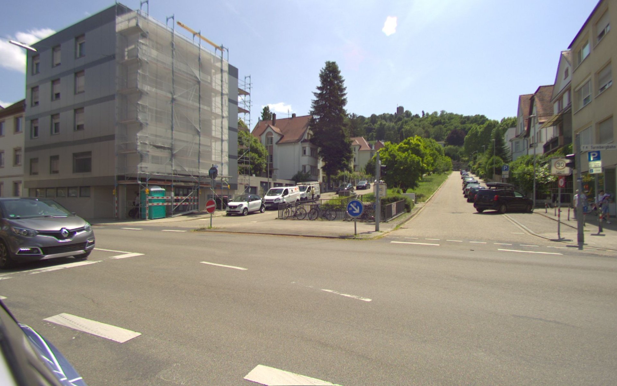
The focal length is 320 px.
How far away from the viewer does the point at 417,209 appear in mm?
25958

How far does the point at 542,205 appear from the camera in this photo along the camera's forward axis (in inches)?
968

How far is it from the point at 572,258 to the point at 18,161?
41.3 meters

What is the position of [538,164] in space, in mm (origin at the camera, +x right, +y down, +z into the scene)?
(19683, -2232, 26906)

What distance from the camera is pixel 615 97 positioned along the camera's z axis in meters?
16.8

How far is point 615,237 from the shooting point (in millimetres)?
11178

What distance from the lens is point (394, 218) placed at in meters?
19.0

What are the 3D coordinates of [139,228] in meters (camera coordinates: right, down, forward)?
(-8.78, 1.89, 17.19)

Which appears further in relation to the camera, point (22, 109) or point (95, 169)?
point (22, 109)

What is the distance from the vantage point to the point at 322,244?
32.6 ft

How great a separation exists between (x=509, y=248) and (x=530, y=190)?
19989 mm

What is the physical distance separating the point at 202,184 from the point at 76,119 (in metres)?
10.6

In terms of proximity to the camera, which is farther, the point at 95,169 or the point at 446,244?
the point at 95,169

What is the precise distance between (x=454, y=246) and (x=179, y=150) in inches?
801

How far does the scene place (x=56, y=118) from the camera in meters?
26.4

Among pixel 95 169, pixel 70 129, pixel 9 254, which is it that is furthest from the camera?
pixel 70 129

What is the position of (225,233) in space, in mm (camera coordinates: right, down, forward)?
(-3259, 1689, 13325)

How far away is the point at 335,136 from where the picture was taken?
52.4m

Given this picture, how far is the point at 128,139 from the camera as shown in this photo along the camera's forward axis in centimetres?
2123

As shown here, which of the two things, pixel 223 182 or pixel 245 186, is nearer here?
pixel 223 182

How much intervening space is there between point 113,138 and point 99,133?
173cm

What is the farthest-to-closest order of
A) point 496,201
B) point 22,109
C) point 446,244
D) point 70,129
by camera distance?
point 22,109
point 70,129
point 496,201
point 446,244

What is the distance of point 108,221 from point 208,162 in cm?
831
